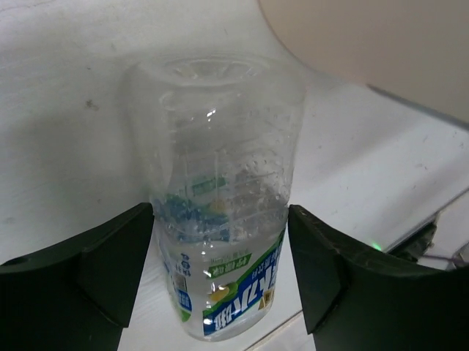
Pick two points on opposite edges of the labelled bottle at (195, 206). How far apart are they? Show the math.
Physical size ≈ 14.2 cm
Endpoints: (180, 318), (218, 54)
Size in pixels = √((218 - 180)² + (318 - 54)²) = 267 px
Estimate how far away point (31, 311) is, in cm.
6.2
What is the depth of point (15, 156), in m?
0.126
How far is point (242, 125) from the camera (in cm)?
16.8
